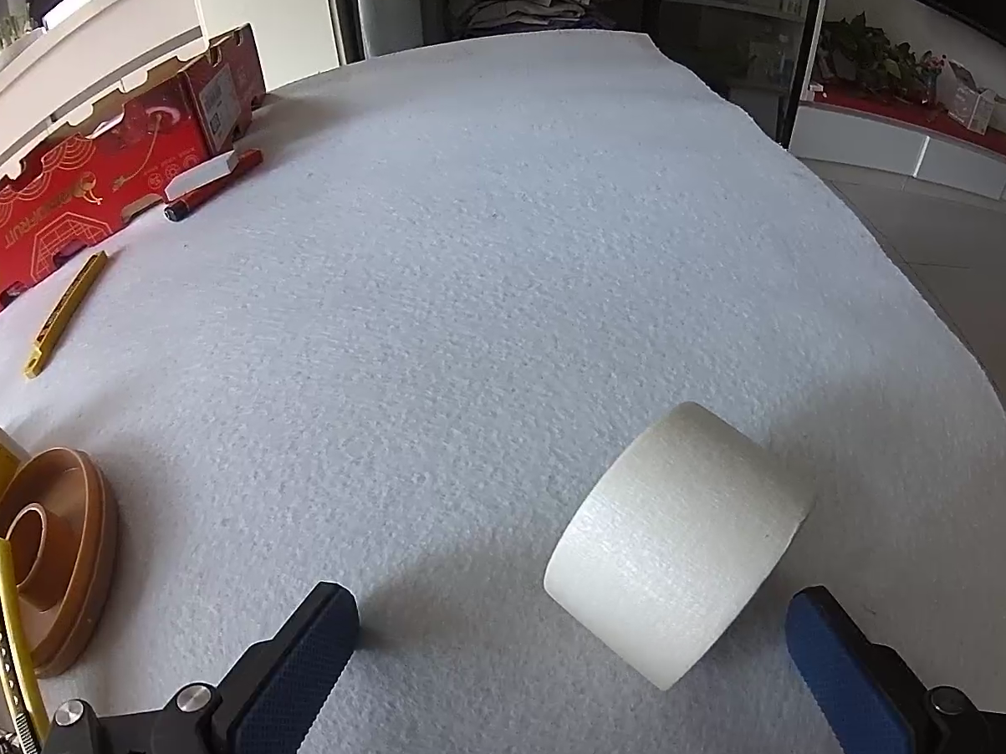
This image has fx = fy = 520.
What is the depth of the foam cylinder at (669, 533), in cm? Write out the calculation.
Real size: about 3.0 cm
Edge pixels: (599, 479), (752, 598)
Size in the image = sqrt((752 - 599)^2 + (598 - 479)^2) = 194 px
Distance = focal length * real size / size in the image = 520 * 3.0 / 194 = 8.0 cm
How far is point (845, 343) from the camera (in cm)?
16.3
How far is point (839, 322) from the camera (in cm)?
16.9
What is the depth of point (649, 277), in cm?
17.9
